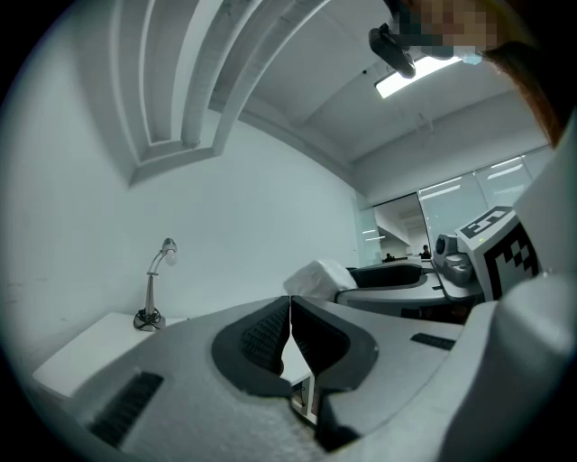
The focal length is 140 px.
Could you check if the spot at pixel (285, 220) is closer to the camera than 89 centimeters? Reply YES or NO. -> NO.
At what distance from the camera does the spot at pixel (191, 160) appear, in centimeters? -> 75.9 centimeters.
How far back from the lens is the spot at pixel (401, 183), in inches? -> 79.3 inches.
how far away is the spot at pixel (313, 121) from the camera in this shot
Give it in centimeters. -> 193.8 centimeters.
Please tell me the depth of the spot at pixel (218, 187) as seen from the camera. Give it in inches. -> 33.5 inches.
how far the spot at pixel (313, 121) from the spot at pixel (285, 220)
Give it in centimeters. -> 199.6 centimeters.
